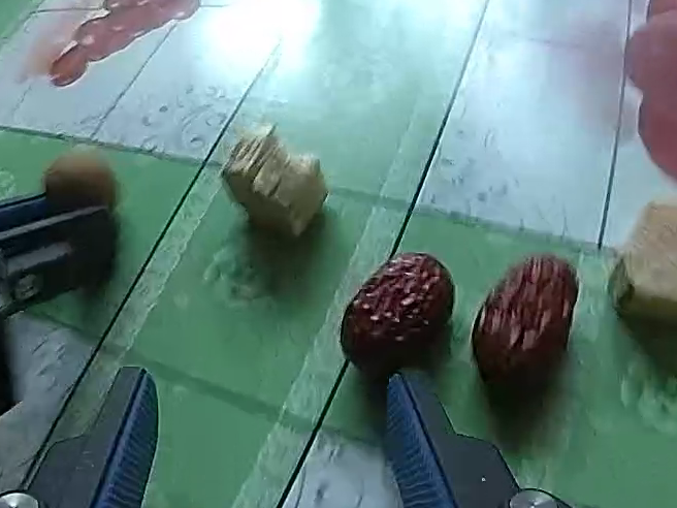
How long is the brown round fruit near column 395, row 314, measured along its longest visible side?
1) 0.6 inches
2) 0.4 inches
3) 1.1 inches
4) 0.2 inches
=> 3
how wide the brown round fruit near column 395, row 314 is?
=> 0.7 inches
